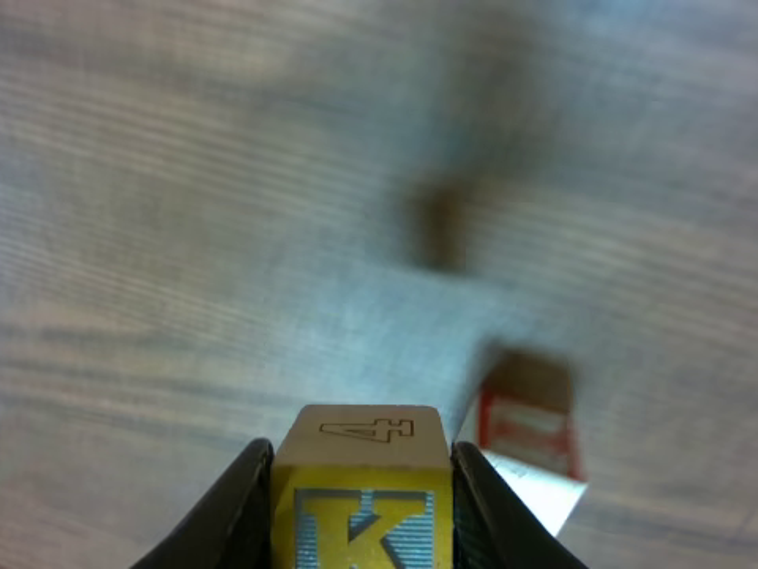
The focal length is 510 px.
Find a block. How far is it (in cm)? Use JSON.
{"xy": [362, 468], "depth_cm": 8.1}
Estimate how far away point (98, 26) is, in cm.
14.1
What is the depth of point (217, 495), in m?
0.07
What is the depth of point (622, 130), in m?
0.12
